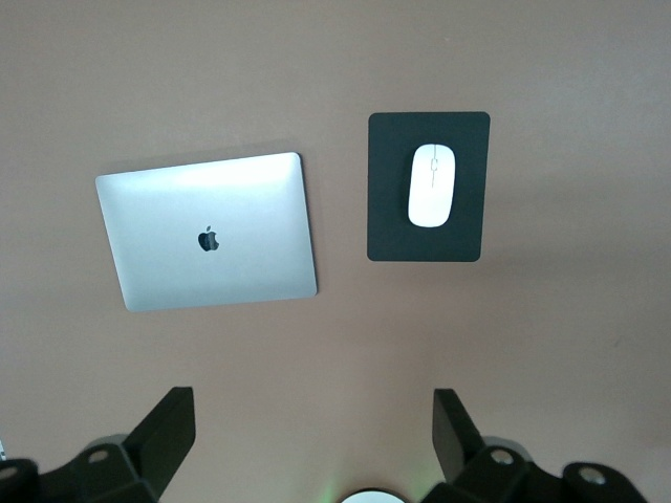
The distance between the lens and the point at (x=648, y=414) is 63.5 centimetres.
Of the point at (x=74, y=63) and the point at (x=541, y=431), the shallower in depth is the point at (x=74, y=63).
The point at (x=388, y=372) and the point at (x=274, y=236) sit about 27.9 centimetres from each other.
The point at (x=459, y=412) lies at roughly 13.1 centimetres from the camera.
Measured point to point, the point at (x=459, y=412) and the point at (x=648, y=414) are 70.3 centimetres apart.
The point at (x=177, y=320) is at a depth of 64.1 centimetres.
